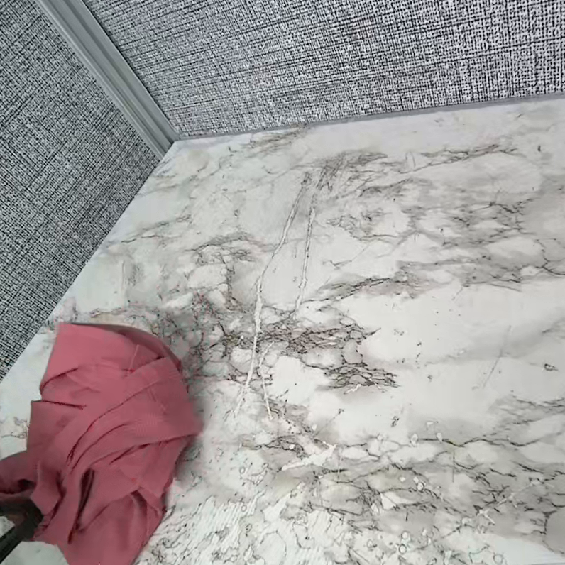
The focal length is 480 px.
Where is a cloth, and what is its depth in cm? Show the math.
Position in the image: (111, 419)
Opposite edges: (28, 430), (164, 495)
Apparent span = √((164 − 28)² + (495 − 430)²) = 151 px
Physical span ≈ 13.3 cm
Depth = focal length × physical span / apparent span = 480 × 13.3 / 151 = 42.3 cm
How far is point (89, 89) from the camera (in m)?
0.742
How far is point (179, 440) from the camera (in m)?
0.412
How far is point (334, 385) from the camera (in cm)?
40.7
